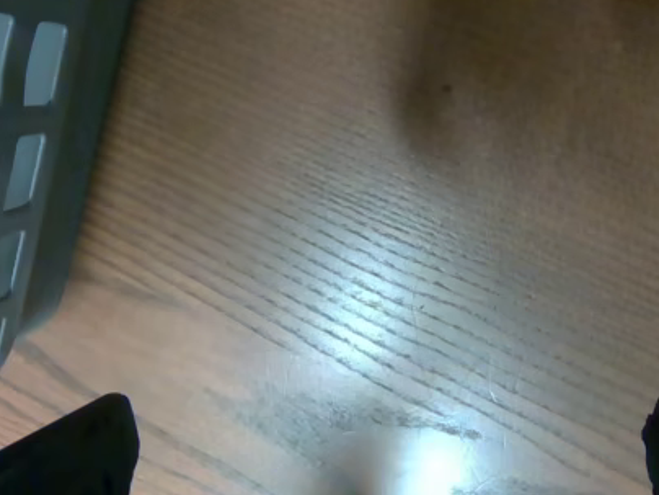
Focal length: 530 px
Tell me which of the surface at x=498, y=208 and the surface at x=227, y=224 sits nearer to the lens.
the surface at x=498, y=208

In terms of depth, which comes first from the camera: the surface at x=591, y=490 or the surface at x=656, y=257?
the surface at x=656, y=257

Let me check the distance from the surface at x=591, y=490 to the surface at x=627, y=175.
approx. 0.133 meters

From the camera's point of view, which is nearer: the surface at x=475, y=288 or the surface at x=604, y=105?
the surface at x=604, y=105

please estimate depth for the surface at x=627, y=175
approx. 0.181 meters

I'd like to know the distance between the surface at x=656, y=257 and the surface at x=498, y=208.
approx. 0.061 meters

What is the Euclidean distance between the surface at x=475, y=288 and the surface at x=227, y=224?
approx. 0.105 meters

